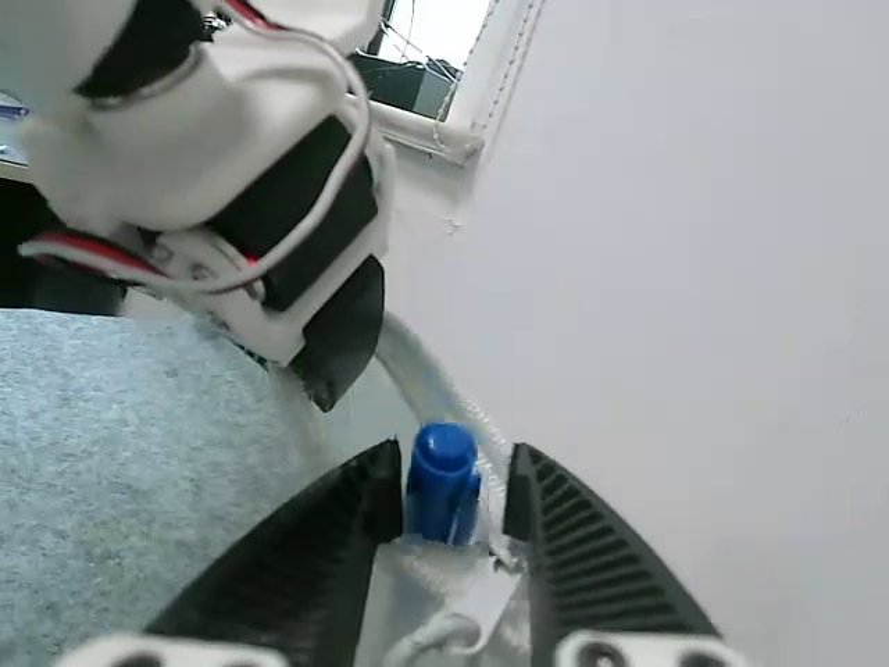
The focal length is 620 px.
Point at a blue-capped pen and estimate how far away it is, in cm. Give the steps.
Location: (446, 480)
Endpoints: (442, 542), (447, 422)
Size in pixels = √((447 − 442)² + (542 − 422)²) = 120 px
Physical size ≈ 2.6 cm
Distance = focal length × physical size / size in pixels = 620 × 2.6 / 120 = 13.4 cm
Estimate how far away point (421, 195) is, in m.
0.68
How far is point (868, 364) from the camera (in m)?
0.42
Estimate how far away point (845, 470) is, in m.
0.43
